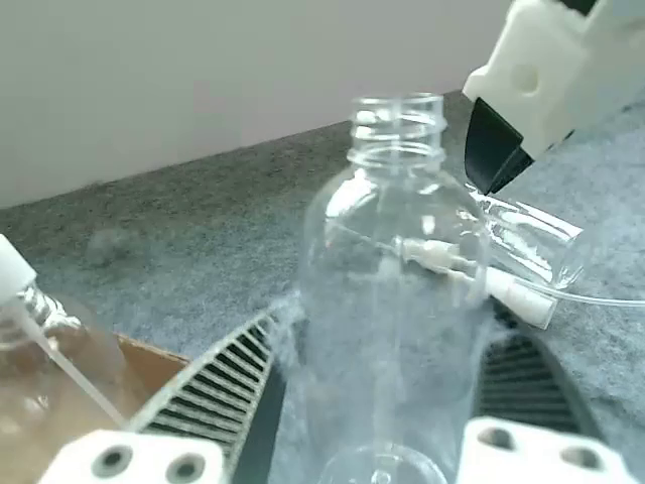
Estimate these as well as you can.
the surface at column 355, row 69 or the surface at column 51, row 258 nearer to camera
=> the surface at column 51, row 258
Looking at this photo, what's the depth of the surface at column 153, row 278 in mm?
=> approx. 323 millimeters
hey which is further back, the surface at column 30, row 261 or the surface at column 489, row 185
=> the surface at column 30, row 261
